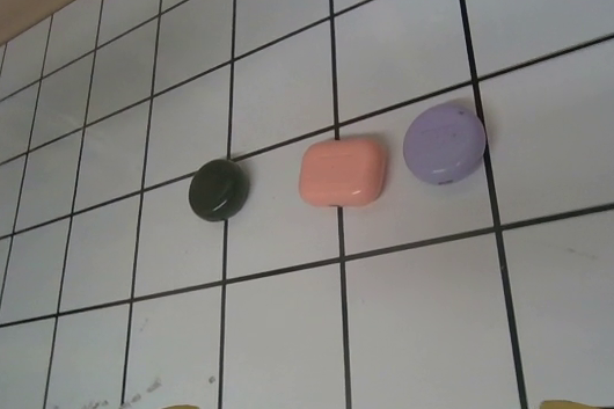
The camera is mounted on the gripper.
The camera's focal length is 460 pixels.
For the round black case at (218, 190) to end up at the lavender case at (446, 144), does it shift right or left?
right

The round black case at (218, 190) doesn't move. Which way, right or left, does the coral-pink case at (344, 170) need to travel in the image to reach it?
left

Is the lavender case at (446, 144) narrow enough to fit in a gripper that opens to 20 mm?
No

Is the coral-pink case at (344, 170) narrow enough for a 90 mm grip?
Yes

